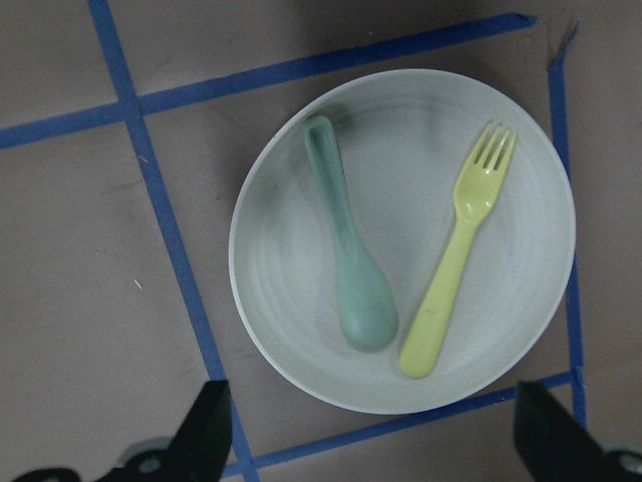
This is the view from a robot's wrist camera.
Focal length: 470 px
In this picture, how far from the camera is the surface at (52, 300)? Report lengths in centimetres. 28.2 centimetres.
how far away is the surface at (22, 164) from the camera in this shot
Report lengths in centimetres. 25.7 centimetres.
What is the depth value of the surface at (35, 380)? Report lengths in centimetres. 29.5 centimetres.
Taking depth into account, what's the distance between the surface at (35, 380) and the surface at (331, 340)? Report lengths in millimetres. 189 millimetres.
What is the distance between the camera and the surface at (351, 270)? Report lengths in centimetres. 28.9 centimetres.
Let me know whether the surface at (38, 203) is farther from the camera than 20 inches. No.
